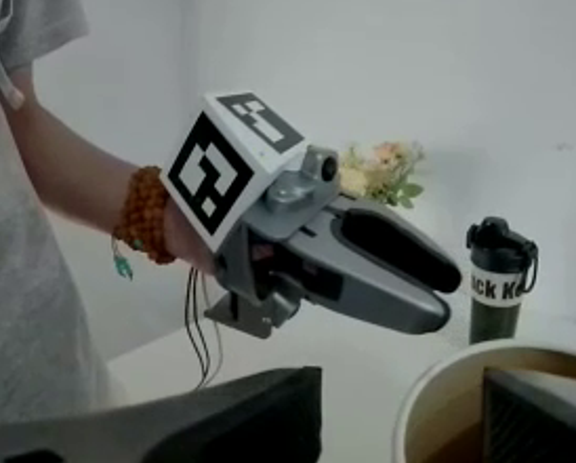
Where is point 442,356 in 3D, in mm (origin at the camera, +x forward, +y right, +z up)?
(437, 229, -203)

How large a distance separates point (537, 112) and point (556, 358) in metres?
0.421

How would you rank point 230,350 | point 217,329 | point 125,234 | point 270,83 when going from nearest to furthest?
point 125,234 → point 230,350 → point 217,329 → point 270,83

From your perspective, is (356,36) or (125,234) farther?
(356,36)

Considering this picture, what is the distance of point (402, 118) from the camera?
0.603 m

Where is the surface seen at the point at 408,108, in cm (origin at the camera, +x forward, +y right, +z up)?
(58.4, 23.4, 25.4)

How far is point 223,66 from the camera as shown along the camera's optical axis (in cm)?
114.1

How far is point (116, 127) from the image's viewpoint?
1.421 meters

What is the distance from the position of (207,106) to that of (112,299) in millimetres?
1574

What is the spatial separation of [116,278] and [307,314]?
1185 mm

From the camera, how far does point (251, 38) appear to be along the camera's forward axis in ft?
3.184

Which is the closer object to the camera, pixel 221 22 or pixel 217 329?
pixel 217 329

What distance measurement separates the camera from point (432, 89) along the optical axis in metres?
0.531

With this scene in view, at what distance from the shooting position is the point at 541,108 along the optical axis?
377 millimetres

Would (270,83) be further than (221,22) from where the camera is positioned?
No

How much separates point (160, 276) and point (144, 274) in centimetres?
8.0

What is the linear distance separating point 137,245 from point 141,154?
1416 mm

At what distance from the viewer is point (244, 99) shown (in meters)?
0.209

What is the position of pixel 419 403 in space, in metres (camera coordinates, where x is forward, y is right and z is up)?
(0.177, 0.077, -0.112)

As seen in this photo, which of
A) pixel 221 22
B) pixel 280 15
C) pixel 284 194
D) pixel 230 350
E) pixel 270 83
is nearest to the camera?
pixel 284 194

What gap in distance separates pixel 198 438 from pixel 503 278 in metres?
0.401

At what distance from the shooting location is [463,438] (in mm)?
227

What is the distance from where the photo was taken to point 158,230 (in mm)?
246
